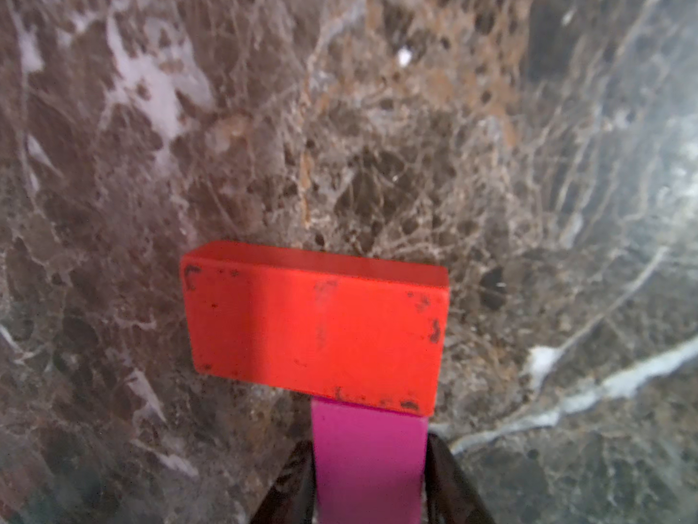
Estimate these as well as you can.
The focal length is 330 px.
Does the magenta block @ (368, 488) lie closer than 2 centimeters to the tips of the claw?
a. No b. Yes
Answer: b.
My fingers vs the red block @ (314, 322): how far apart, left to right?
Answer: 1.3 centimeters to the left
